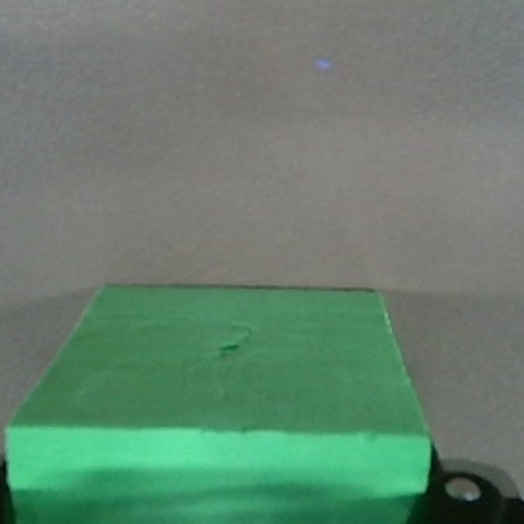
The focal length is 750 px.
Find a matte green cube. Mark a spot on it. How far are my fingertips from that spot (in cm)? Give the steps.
Where the fingertips would meet: at (234, 444), depth ≈ 16.4 cm
Matte green cube: at (222, 443), depth ≈ 10.6 cm
Forward = object depth - fingertip depth = 10.6 - 16.4 = -5.8 cm
Right of the fingertips ≈ 0.2 cm
Down from the fingertips ≈ -2.2 cm
Total distance = sqrt(forward^2 + right^2 + down^2) = sqrt((-5.8)^2 + 0.2^2 + (-2.2)^2) = 6.2 cm
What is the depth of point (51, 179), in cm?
15.8
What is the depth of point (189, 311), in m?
0.148
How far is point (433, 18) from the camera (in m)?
0.152
